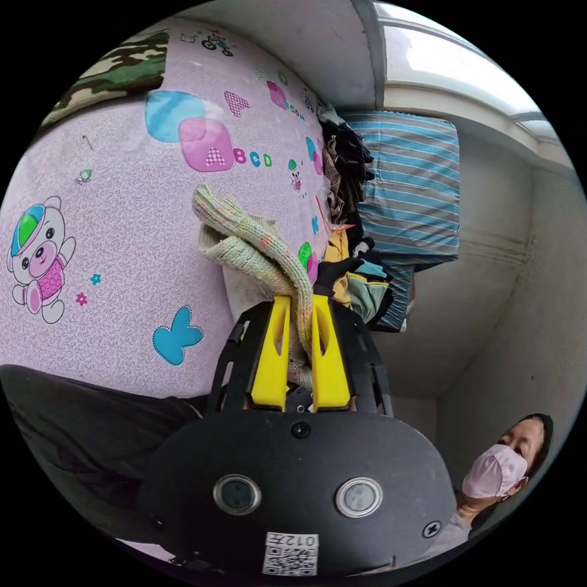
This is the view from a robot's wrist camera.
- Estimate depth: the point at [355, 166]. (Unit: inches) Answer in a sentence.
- From the lens, the point at [355, 166] is about 30.5 inches away.
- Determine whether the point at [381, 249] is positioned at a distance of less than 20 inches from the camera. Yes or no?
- no
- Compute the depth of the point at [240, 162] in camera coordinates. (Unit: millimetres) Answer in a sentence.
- The distance from the camera to the point at [240, 162] is 325 millimetres.
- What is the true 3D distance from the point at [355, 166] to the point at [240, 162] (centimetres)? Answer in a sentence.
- In the real scene, the point at [355, 166] and the point at [240, 162] are separated by 76.0 centimetres, point to point.
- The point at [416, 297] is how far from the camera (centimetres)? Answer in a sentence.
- From the viewpoint of this photo, the point at [416, 297] is 190.0 centimetres away.
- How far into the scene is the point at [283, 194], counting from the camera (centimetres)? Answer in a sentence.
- The camera sees the point at [283, 194] at a depth of 50.3 centimetres.
